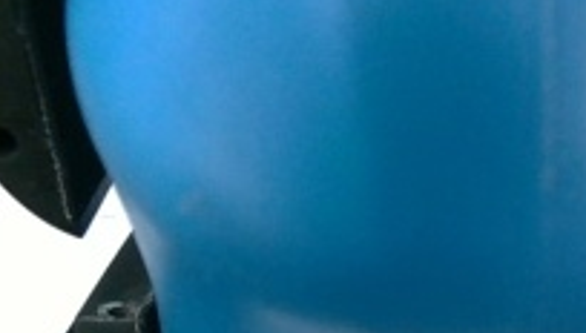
### what is distance of point (15, 322) to the camera
In inches, please.
10.0

### what is distance of point (584, 259) to the camera
In inches, please.
1.7

### what is distance of point (136, 279) to the camera
In inches, please.
3.5

### what is distance of point (544, 44) to the camera
In inches, please.
1.6

### what is distance of point (343, 18) to the camera
In inches, please.
1.6

